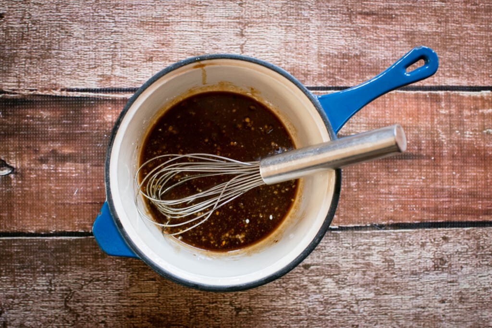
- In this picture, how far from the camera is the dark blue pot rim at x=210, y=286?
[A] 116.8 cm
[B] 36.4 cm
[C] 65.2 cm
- B
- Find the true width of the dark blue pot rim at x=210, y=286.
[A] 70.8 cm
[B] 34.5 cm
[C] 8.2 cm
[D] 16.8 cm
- D
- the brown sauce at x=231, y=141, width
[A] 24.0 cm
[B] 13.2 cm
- B
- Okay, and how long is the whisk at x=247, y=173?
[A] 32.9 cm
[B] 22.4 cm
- B
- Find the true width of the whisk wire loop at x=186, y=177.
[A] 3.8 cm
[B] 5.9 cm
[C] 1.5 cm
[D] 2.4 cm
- B
